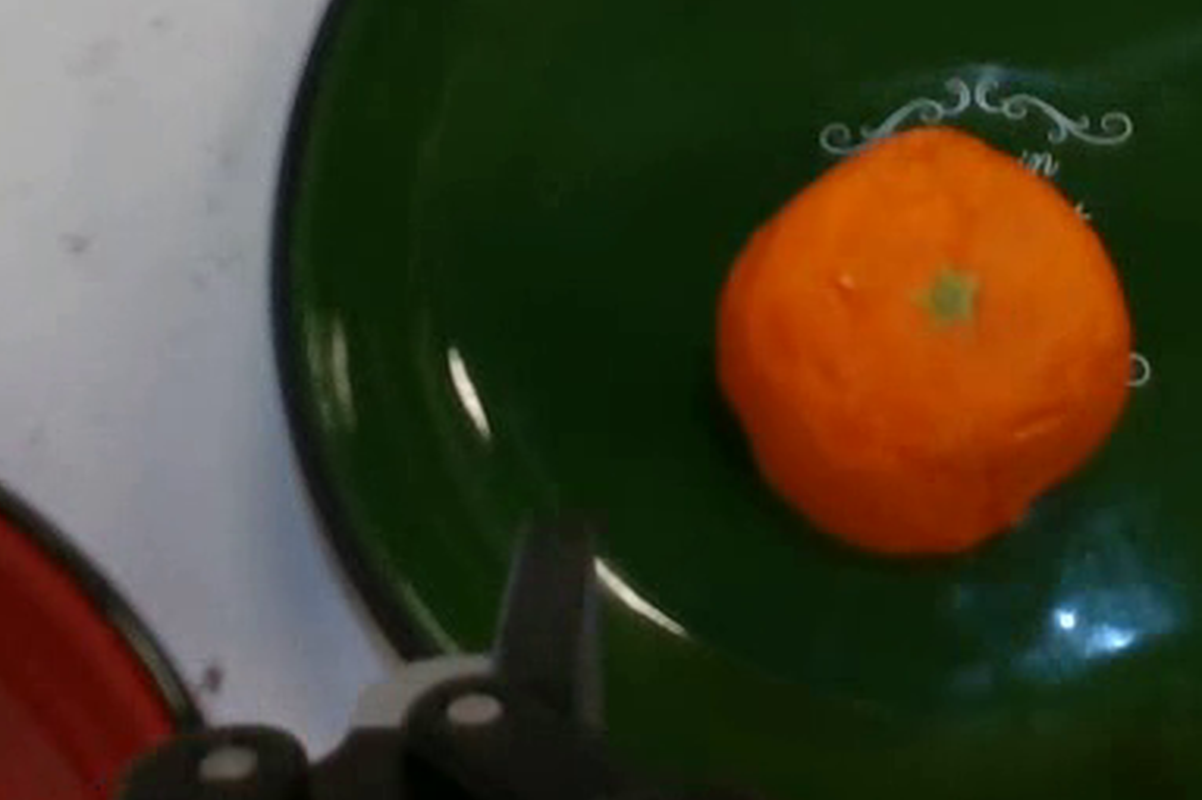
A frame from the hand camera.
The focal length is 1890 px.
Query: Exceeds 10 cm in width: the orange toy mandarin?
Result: no
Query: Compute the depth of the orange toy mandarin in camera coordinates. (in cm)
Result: 27.9 cm
